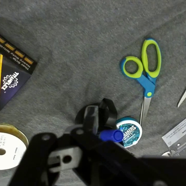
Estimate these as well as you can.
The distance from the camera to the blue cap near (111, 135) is 25.5 cm.
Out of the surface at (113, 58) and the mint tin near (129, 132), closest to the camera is the surface at (113, 58).
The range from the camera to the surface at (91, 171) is 9.9 cm.
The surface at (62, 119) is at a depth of 41.7 cm.
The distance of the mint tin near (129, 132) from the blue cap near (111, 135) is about 18.5 cm.
